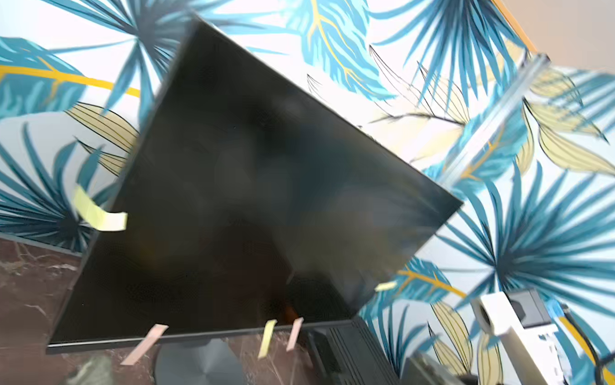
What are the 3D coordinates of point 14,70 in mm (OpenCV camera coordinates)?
(-512, -200, 455)

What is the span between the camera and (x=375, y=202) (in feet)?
1.544

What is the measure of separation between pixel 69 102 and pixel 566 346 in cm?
109.4

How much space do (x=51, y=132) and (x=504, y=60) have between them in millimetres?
1115

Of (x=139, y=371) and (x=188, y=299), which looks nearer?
(x=188, y=299)

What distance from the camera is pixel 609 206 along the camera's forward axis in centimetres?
75.4

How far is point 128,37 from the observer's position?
1.690ft

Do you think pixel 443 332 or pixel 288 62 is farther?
pixel 443 332

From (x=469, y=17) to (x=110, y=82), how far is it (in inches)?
33.08

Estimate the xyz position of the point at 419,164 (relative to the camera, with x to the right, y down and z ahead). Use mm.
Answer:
(323, -78, 987)

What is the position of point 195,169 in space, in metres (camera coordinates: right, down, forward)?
(-0.103, -0.020, 0.267)

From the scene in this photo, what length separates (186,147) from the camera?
9.79 inches

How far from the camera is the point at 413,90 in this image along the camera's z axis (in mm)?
852

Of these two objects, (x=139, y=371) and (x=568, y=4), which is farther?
(x=568, y=4)

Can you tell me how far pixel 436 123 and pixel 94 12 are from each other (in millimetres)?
863

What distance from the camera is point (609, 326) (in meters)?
0.696

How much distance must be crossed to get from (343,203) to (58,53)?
0.546m

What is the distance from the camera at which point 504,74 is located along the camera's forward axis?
950 mm

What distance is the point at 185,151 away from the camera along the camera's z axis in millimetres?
250

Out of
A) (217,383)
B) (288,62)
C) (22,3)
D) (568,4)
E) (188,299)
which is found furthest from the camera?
(568,4)

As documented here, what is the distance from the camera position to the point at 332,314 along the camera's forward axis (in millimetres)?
651

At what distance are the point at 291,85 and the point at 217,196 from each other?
123 mm

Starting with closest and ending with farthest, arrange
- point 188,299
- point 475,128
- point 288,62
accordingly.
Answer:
point 188,299
point 288,62
point 475,128
